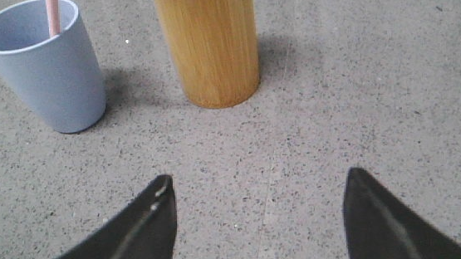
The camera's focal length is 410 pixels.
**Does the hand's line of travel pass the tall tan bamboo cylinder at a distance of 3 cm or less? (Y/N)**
N

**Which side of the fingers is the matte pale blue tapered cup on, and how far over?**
Left: 16.2 cm

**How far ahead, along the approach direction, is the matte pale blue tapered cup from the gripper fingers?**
Roughly 20.3 cm

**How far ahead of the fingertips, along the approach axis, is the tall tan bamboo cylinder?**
Roughly 21.6 cm

